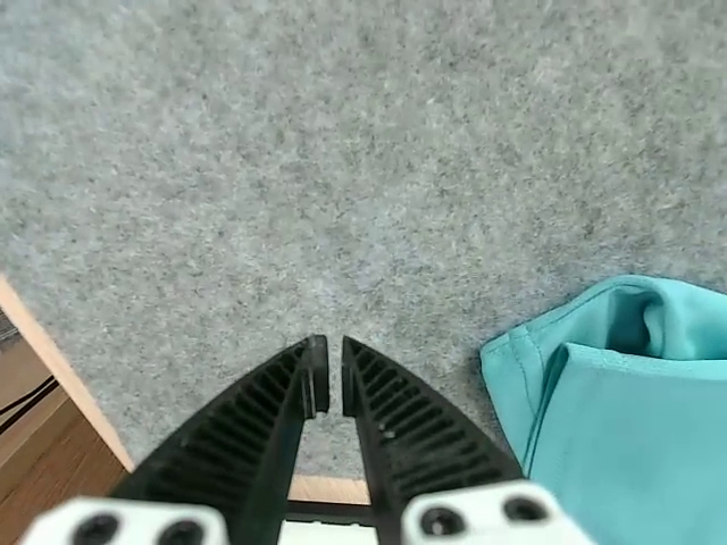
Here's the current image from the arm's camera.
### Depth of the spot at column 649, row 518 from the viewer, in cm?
19.6 cm

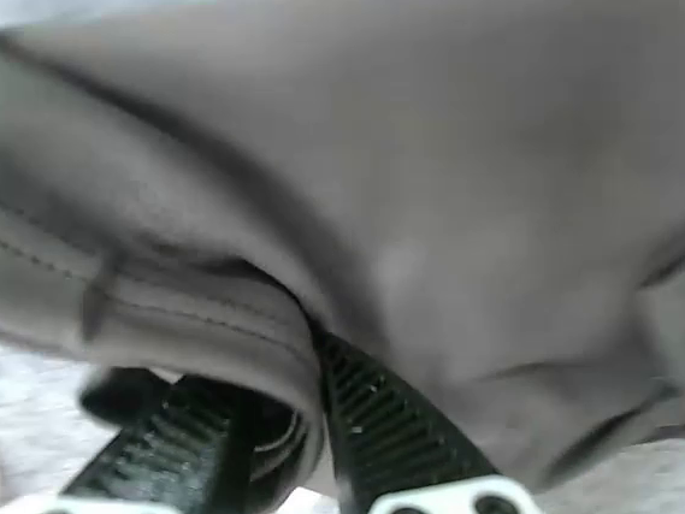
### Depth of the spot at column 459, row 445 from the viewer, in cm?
8.7 cm

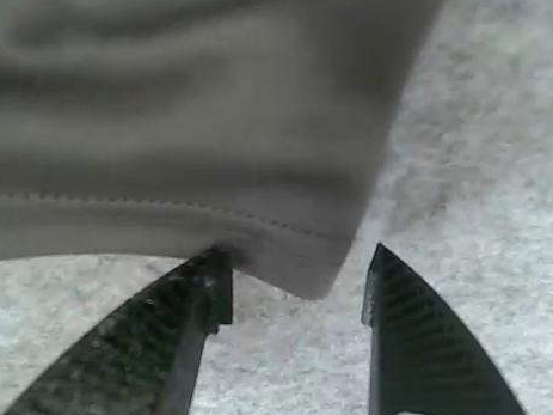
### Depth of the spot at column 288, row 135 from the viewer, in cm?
11.3 cm

